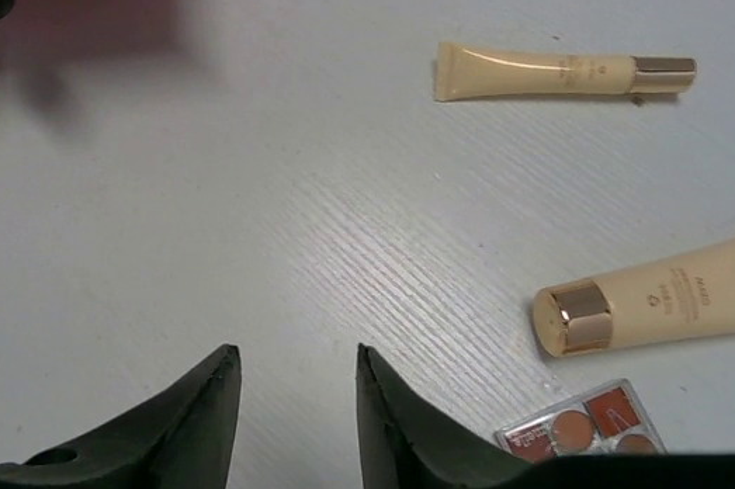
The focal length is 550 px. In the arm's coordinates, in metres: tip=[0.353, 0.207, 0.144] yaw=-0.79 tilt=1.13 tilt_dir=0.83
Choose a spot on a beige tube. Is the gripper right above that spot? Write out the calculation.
Beige tube: pixel (711, 290)
Going straight down, the gripper lands at: (332, 391)
Error right in the picture ~ 0.170 m
Error up in the picture ~ 0.042 m
Picture right, in the arm's axes = (cos(yaw), sin(yaw)) = (cos(-0.79), sin(-0.79)) = (0.704, -0.710)
Picture up, in the arm's axes = (-sin(yaw), cos(yaw)) = (0.710, 0.704)
Move = error right * picture right + error up * picture up = 0.170 * (0.704, -0.710) + 0.042 * (0.710, 0.704) = (0.149, -0.091) m
Goal = tip + move = (0.353, 0.207) + (0.149, -0.091) = (0.502, 0.116) m
Length of the move = sqrt(0.149**2 + (-0.091)**2) = 0.175 m
Lined up (within 0.02 m)? 0.175 >= 0.02, so no
